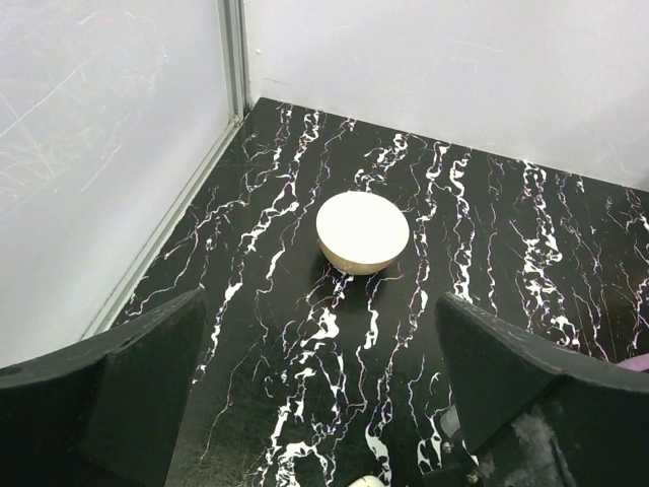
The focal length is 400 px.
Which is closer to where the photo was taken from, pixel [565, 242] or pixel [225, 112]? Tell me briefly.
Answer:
Pixel [565, 242] is closest.
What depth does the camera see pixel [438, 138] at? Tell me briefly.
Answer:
The depth is 71.3 cm.
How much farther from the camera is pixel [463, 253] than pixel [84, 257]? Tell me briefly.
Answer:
11.9 cm behind.
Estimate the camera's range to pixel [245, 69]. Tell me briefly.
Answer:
68.9 cm or so.
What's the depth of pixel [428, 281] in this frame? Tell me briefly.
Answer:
The depth is 52.5 cm.
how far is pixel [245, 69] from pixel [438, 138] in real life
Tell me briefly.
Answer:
Looks like 36.3 cm.
